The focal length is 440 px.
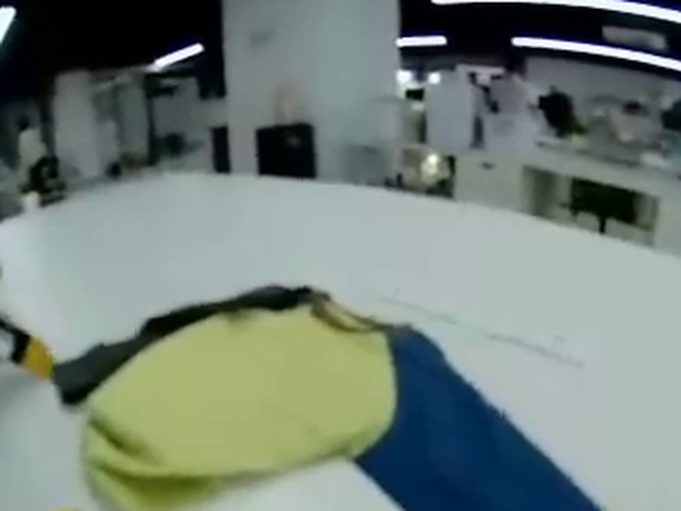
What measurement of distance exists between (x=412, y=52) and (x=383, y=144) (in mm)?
3721

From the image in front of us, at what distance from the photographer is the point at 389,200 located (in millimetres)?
1166

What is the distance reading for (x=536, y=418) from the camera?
351 mm

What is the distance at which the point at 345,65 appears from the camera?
296.9 cm

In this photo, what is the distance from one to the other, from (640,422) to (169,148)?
6425 mm

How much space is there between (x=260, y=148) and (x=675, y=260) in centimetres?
264.6

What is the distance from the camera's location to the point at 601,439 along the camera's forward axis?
31.7 cm

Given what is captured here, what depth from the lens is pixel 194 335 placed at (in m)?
0.437

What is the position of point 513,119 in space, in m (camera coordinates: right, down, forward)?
(0.991, -0.809, 2.292)

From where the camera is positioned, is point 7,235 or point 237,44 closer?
point 7,235

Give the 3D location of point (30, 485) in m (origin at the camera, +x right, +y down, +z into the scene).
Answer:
(-0.266, 0.185, 0.262)

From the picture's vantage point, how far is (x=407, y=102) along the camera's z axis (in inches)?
108.11

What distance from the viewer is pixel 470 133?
8.075 feet

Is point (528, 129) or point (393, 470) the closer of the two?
point (393, 470)

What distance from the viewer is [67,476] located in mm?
278

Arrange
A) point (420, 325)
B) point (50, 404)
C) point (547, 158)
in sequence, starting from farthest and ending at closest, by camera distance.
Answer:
point (547, 158) > point (420, 325) > point (50, 404)

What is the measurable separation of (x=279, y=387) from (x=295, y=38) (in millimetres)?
2974

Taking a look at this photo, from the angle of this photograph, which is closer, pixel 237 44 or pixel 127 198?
pixel 127 198

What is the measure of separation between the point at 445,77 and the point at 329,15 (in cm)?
98.7

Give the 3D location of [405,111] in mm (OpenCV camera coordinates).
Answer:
(432, -963, 2752)

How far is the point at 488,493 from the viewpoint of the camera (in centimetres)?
27.2

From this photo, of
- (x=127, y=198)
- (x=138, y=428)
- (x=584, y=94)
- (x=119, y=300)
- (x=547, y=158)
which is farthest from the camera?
(x=584, y=94)

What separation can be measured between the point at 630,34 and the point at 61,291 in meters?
6.636
